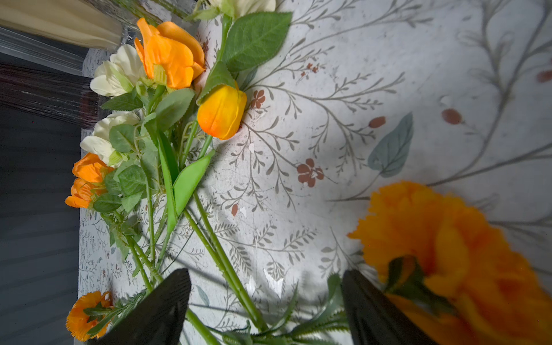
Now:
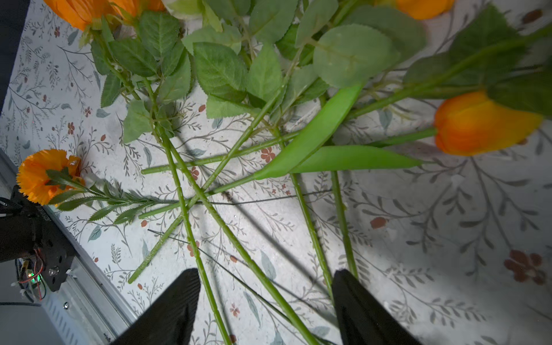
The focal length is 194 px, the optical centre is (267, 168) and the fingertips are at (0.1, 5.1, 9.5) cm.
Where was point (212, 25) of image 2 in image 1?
[124, 159]
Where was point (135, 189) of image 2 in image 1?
[134, 291]
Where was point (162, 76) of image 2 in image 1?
[125, 203]
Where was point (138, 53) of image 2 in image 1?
[108, 199]
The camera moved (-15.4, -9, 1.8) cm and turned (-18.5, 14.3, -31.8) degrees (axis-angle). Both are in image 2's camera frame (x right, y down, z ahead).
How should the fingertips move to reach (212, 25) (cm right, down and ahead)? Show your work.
In image 1: (124, 159)
Lens distortion: small
Corrected for the turn = (124, 159) rotated by (18.5, -14.3, 31.8) degrees = (59, -47)
Disparity in x = 59 - 212 = -153 px
Pixels from centre = 59 - 267 = -208 px
Depth = (focal length * move right - pixels from centre * move ahead) / disparity = (194 * (-15.4) - (-208) * 1.8) / (-153) = (-2987.6 - (-374.4)) / (-153) = -2613.2 / (-153) = 17.1 cm
Right of the camera ≈ -4.8 cm
Down from the camera ≈ -11.8 cm
Offset = (right, down, depth) - fingertips = (-4.8, -11.8, 17.1) - (0.1, 5.1, 9.5) = (-4.9, -16.9, 7.6) cm
Between the fingers? no
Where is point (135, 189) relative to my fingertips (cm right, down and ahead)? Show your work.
In image 1: (134, 291)
Lens distortion: small
Corrected for the turn = (134, 291) rotated by (18.5, -14.3, 31.8) degrees = (26, 127)
Disparity in x = 26 - 135 = -109 px
Pixels from centre = 26 - 267 = -241 px
Depth = (focal length * move right - pixels from centre * move ahead) / disparity = (194 * (-15.4) - (-241) * 1.8) / (-109) = (-2987.6 - (-433.8)) / (-109) = -2553.8 / (-109) = 23.4 cm
Right of the camera ≈ -16.0 cm
Down from the camera ≈ 2.4 cm
Offset = (right, down, depth) - fingertips = (-16.0, 2.4, 23.4) - (0.1, 5.1, 9.5) = (-16.1, -2.7, 13.9) cm
Between the fingers? no
